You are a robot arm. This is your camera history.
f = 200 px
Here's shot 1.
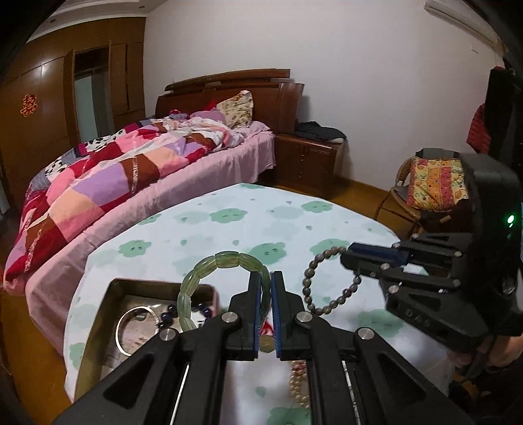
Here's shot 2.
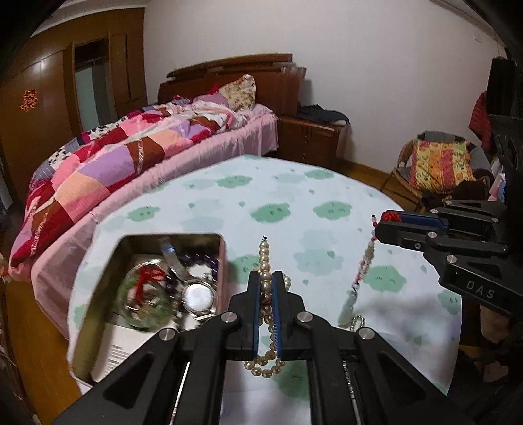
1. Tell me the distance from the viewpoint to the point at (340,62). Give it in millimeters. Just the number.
1207
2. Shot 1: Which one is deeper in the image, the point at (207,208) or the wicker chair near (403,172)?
wicker chair near (403,172)
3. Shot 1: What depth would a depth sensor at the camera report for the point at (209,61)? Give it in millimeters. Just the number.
1682
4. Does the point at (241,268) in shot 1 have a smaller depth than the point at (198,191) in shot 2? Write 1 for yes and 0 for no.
1
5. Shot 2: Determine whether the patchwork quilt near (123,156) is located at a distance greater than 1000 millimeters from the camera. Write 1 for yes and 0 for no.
0
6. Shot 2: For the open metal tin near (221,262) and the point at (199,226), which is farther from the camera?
point at (199,226)
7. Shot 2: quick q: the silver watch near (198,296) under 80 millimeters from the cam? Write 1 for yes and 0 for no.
0
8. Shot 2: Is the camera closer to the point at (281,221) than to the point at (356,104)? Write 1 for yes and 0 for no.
1
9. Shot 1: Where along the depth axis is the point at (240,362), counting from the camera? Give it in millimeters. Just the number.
179
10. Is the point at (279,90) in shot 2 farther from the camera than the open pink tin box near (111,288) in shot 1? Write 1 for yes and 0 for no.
1
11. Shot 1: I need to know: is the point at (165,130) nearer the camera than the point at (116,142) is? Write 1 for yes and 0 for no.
0
